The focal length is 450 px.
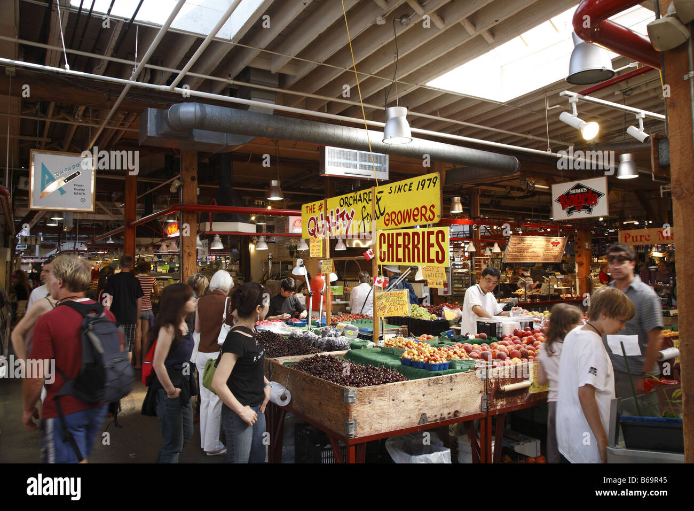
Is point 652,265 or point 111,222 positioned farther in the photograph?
point 111,222

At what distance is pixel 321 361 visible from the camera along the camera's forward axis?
4.04 meters

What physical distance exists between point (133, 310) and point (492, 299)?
19.1ft

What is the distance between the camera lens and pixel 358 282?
51.6 feet

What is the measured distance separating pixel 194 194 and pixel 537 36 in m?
6.53

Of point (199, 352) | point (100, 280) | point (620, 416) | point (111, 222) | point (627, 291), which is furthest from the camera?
point (111, 222)

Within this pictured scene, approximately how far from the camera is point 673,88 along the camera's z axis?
2.27 m

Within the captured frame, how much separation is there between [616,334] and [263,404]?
301 cm

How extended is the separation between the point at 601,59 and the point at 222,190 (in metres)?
7.66

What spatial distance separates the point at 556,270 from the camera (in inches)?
822

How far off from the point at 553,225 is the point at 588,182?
3517 mm

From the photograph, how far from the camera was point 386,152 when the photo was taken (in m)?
7.49

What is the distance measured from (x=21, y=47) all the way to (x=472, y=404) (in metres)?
7.24

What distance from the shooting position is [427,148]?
7637 mm

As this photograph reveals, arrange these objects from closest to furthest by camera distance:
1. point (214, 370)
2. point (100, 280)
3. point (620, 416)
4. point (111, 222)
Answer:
point (620, 416)
point (214, 370)
point (100, 280)
point (111, 222)

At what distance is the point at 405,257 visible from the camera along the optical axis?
4840 millimetres

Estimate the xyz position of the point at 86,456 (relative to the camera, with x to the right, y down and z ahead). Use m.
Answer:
(-1.64, 1.26, 2.85)

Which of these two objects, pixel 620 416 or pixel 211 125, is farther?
pixel 211 125

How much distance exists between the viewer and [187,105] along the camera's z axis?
5.94m

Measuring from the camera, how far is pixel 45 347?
8.72ft

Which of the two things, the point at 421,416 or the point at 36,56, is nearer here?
the point at 421,416

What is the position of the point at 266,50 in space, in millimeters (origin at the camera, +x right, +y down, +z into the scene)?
(-1009, -2555, 5652)

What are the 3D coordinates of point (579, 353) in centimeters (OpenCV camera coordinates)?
(152, 64, 295)
